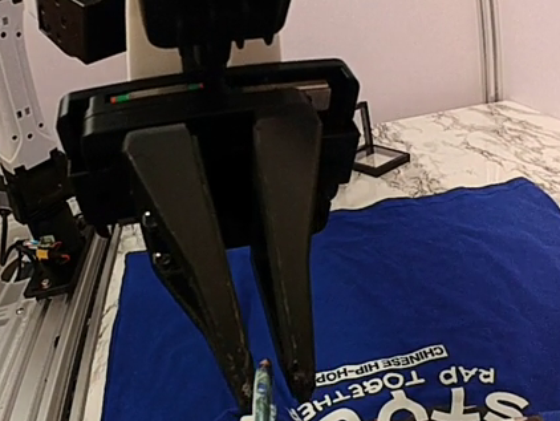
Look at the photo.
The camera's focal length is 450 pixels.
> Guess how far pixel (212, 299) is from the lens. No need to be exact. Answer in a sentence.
The camera is separated from pixel (212, 299) by 11 cm.
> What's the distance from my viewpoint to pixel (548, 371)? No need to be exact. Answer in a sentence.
Seen from the camera, pixel (548, 371) lies at a depth of 25 cm.
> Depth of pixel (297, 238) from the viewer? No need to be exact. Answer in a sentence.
Seen from the camera, pixel (297, 238) lies at a depth of 12 cm.
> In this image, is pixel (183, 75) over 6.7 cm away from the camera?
Yep.
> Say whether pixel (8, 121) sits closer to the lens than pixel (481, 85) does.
Yep.
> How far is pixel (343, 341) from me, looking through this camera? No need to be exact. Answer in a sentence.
Pixel (343, 341) lies at roughly 32 cm from the camera.
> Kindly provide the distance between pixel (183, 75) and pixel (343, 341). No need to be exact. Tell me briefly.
Straight-line distance, pixel (183, 75) to pixel (343, 341): 24 cm.
